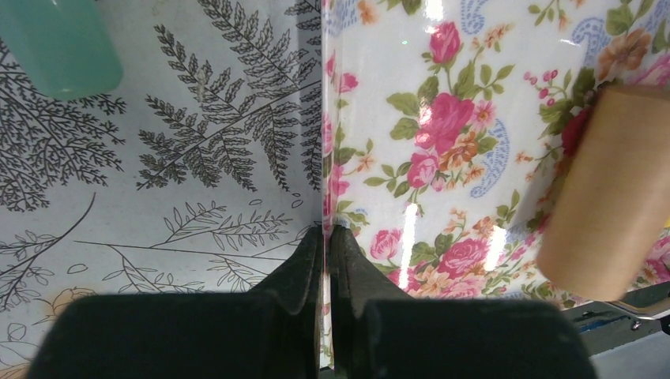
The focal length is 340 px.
To move the wooden roller at (607, 219) away from the middle of the image, do I slide it left or right?
Right
Answer false or true: in the wrist camera view, the gripper is to the right of the wooden roller at (607, 219).
False
Does the wooden roller at (607, 219) fail to be farther from the lens than the teal tube at (54, 35)?
No
If one arm comes in from the left edge of the photo and another from the right, which arm is farther from the teal tube at (54, 35), right or left?
Right
If the camera focused exactly on the wooden roller at (607, 219), would the teal tube at (54, 35) be blurred because it lies in front of the focus or behind the focus?
In front of the focus
